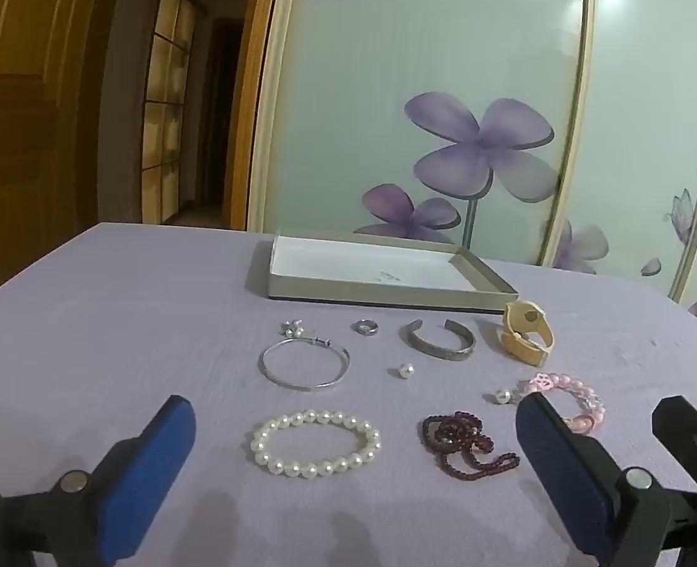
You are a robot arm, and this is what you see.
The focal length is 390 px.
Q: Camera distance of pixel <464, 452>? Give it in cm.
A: 24.8 cm, roughly.
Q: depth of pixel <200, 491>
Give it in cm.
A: 19.1 cm or so.
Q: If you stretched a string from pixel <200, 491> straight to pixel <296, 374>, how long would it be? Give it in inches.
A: I'd say 5.5 in.
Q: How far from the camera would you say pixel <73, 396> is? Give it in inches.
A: The depth is 9.2 in.
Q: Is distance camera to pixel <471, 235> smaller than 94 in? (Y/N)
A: Y.
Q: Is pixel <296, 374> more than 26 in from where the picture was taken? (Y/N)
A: N.
